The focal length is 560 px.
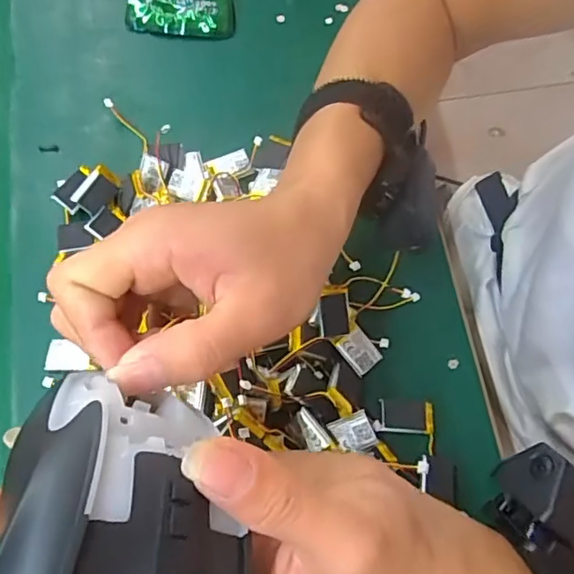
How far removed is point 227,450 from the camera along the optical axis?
0.540ft

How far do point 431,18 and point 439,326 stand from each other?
0.612 feet

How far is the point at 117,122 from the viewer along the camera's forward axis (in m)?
0.42

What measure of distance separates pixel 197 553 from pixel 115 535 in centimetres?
2.5

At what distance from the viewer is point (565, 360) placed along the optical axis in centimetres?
40.4

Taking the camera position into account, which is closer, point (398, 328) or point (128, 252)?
point (128, 252)

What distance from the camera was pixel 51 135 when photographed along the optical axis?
0.41 metres

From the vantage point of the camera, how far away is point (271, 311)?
21.3 cm

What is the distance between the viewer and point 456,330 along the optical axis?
37.6 centimetres

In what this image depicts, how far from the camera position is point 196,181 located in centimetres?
39.1

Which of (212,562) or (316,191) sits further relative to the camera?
(316,191)

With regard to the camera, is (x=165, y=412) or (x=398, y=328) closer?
(x=165, y=412)

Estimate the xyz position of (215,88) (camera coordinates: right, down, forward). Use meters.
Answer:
(-0.056, -0.154, 0.435)

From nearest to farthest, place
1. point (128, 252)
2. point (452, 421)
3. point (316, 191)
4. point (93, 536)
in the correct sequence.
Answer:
point (93, 536)
point (128, 252)
point (316, 191)
point (452, 421)

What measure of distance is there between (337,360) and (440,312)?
0.08 m

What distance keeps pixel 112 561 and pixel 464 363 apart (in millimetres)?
275

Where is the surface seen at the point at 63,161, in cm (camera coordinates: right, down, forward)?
(-16.6, -9.2, 41.0)

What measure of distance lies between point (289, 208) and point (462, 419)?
0.647 ft

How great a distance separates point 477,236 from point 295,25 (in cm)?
23.6

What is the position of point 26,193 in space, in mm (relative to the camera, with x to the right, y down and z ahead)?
(-192, -68, 406)

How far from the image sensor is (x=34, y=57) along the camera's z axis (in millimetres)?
439

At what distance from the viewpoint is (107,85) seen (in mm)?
431

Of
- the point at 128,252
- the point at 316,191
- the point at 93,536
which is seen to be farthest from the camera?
the point at 316,191
